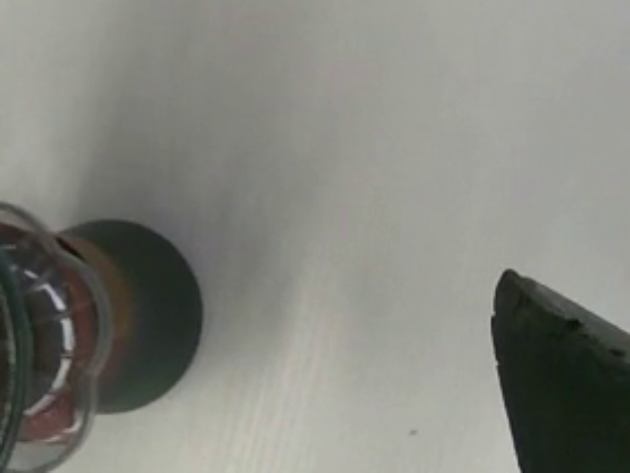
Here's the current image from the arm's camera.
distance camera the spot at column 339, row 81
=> It's 411 mm away.
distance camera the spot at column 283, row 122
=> It's 413 mm away.
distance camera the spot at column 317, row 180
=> It's 410 mm away.
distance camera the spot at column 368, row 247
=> It's 405 mm away.
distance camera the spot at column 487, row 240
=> It's 398 mm away.
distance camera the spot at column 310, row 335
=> It's 406 mm away.
